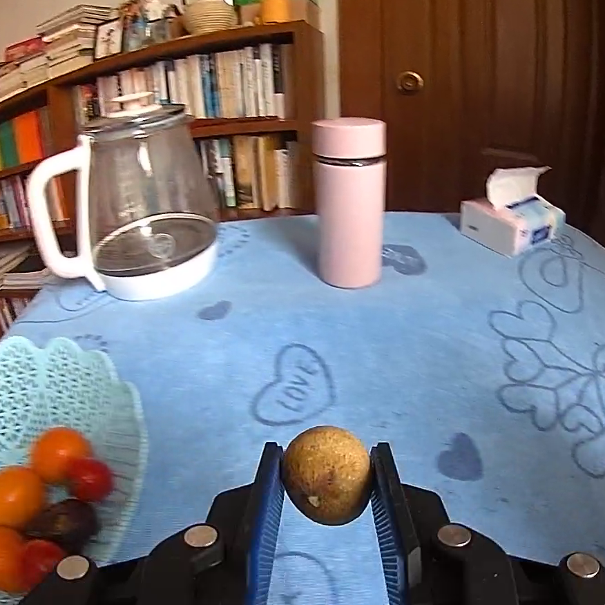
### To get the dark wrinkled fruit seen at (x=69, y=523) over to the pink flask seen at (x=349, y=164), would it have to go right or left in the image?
Right.

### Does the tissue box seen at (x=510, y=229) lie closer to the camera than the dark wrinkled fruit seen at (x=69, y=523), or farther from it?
Farther.

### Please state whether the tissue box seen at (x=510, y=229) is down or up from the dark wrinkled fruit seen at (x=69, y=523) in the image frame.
Up.

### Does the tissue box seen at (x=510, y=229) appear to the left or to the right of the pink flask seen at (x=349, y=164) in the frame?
Right.

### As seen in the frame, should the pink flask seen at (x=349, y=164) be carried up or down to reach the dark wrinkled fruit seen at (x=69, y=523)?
Down.

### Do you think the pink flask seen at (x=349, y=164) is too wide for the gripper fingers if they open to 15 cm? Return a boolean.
False

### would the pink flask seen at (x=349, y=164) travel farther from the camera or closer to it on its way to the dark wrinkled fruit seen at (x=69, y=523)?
Closer.

